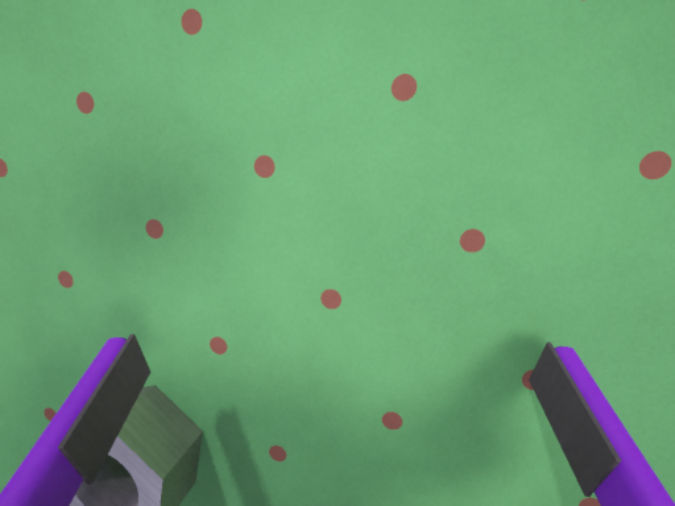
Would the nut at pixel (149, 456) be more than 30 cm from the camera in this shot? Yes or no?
no

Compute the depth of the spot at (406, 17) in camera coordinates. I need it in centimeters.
Close to 8.3 cm.

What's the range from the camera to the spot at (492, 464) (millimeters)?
103 mm, roughly.

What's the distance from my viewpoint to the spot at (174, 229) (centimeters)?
Maybe 10.8 cm.

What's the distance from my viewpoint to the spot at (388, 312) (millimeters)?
Somewhere near 100 mm.

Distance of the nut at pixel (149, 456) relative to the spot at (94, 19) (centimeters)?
Estimated: 12.2 cm.

